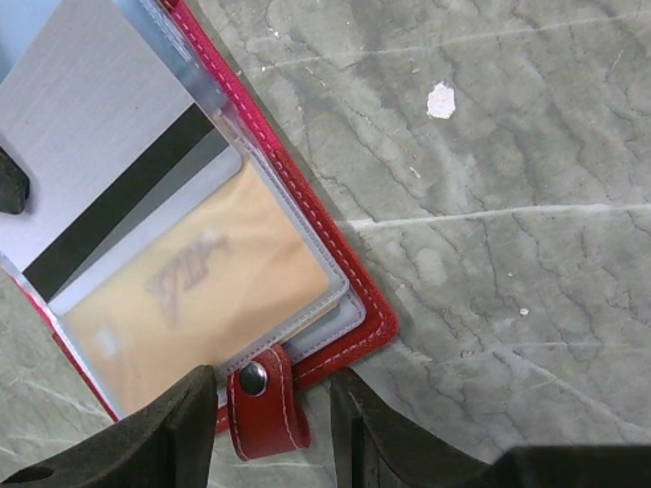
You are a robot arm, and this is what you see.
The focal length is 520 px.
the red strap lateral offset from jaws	Left by 0.003 m
